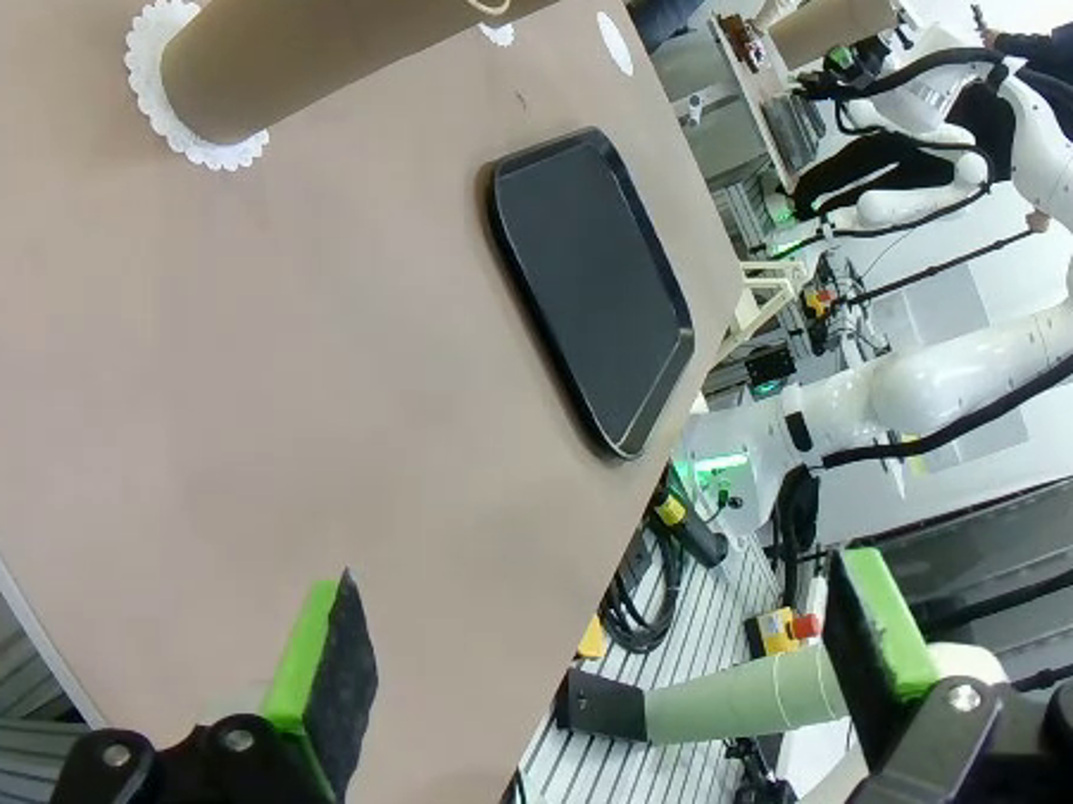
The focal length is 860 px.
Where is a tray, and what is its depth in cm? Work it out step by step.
Position in the image: (586, 281)
Opposite edges: (533, 148), (661, 417)
Apparent size = √((661 - 533)² + (417 - 148)²) = 298 px
Actual size ≈ 26.4 cm
Distance = focal length × actual size / apparent size = 860 × 26.4 / 298 = 76.2 cm
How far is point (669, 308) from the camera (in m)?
0.921
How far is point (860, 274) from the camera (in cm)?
328.5
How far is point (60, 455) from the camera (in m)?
0.263
